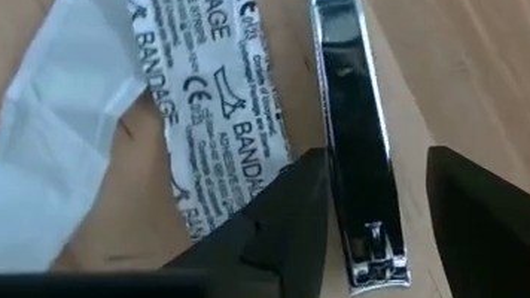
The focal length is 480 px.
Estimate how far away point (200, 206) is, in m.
0.113
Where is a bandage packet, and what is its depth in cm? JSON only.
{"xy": [210, 61], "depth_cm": 11.2}
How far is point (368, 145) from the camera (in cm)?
11.0
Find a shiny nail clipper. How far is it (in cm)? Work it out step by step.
Location: (349, 127)
Edges: (325, 125), (382, 115)
Span in the image = √((382 − 325)² + (125 − 115)²) = 58 px
Physical span ≈ 1.3 cm
Distance from the camera = focal length × physical span ÷ span in the image = 480 × 1.3 ÷ 58 = 10.8 cm
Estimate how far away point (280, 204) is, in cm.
7.5
